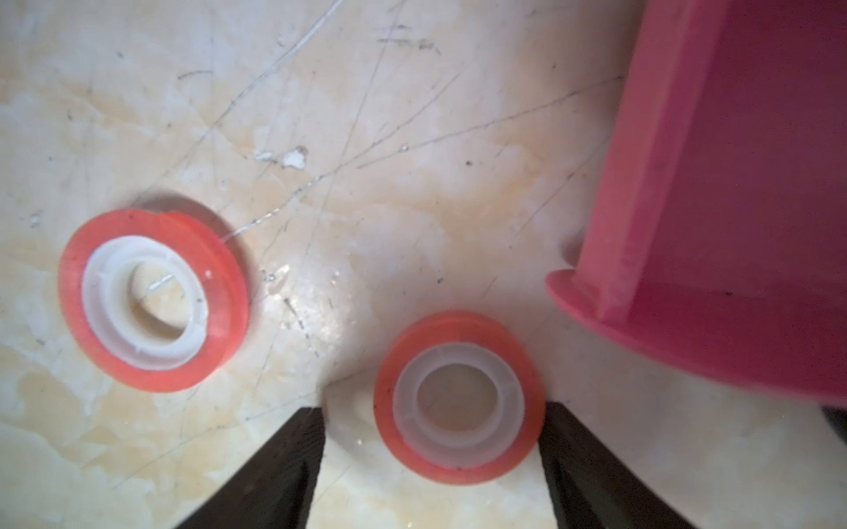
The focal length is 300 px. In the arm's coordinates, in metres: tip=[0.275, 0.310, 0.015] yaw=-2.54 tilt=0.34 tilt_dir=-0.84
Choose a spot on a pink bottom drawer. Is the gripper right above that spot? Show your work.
Pink bottom drawer: pixel (733, 183)
Going straight down, the gripper lands at: (427, 425)
Offset right in the picture: about 0.082 m
Offset up in the picture: about 0.071 m
Picture right, in the arm's axes = (cos(yaw), sin(yaw)) = (cos(-2.54), sin(-2.54)) = (-0.824, -0.566)
Picture up, in the arm's axes = (-sin(yaw), cos(yaw)) = (0.566, -0.824)
Move = offset right * picture right + offset up * picture up = 0.082 * (-0.824, -0.566) + 0.071 * (0.566, -0.824) = (-0.027, -0.105) m
Goal = tip + move = (0.275, 0.310) + (-0.027, -0.105) = (0.248, 0.205) m
Distance to move = sqrt((-0.027)^2 + (-0.105)^2) = 0.108 m
Lined up (within 0.02 m)? 0.108 >= 0.02, so no
